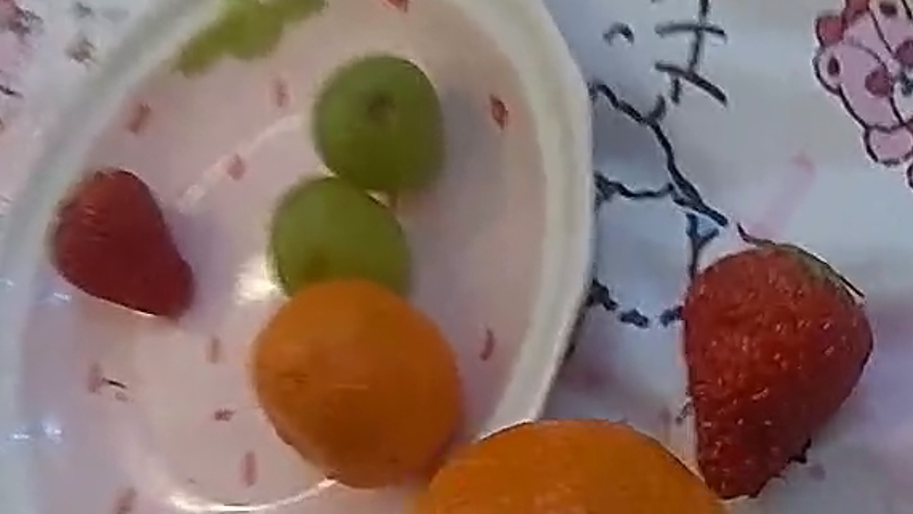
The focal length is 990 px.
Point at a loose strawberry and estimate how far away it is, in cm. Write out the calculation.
Pixel: (771, 353)
Opposite edges: (764, 242), (792, 463)
Span in the image = √((792 − 764)² + (463 − 242)²) = 223 px
Real span ≈ 3.6 cm
Depth = focal length × real span ÷ span in the image = 990 × 3.6 ÷ 223 = 16.0 cm
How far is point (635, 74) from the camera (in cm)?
20.6
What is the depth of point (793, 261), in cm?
15.7
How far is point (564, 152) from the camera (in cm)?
19.2
